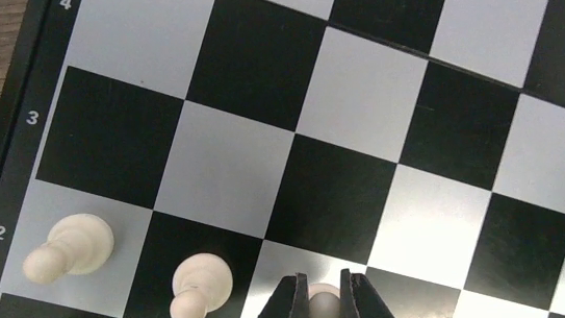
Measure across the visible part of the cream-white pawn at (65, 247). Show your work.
True size ≈ 2.2 cm
Edge pixels: (26, 258), (112, 235)
Size in pixels = √((112 − 26)² + (258 − 235)²) = 89 px
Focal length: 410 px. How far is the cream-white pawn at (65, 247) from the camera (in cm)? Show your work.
Depth = focal length × true size ÷ size in pixels = 410 × 2.2 ÷ 89 = 10.1 cm
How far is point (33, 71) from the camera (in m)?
0.106
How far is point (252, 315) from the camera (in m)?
0.117
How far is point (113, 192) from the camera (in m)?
0.110
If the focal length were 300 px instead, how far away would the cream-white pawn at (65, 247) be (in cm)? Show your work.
Depth = focal length × true size ÷ size in pixels = 300 × 2.2 ÷ 89 = 7.4 cm
